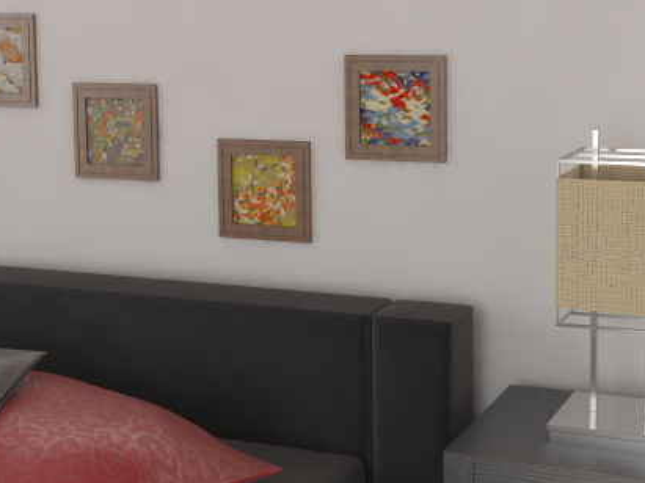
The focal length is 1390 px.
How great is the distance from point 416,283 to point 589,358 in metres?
0.35

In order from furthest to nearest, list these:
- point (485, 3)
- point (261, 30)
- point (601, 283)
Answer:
point (261, 30)
point (485, 3)
point (601, 283)

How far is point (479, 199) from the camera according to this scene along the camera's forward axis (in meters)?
2.59

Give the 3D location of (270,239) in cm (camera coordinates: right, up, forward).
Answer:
(-10, 1, 277)

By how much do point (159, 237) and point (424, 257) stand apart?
1.89 feet

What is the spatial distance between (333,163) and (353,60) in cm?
21

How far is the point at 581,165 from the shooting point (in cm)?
238

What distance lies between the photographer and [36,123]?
2.95 meters

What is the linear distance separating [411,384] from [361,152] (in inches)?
18.0

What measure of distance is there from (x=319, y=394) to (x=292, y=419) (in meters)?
0.08

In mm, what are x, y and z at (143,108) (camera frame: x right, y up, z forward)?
(-367, 272, 2826)

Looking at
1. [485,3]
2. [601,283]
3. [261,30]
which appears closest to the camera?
[601,283]

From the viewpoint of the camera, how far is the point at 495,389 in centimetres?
265

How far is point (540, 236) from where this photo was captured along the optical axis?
8.40 feet

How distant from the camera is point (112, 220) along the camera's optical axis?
2.91 metres

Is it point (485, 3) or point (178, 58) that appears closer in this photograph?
point (485, 3)

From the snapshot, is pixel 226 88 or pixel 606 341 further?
pixel 226 88

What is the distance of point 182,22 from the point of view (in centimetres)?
277

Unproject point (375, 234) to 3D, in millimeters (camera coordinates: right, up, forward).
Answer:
(102, 15, 2687)

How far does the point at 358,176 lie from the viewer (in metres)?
2.68

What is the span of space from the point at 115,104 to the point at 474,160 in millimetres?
774

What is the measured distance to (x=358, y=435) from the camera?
257cm

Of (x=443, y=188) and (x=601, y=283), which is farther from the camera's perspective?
(x=443, y=188)
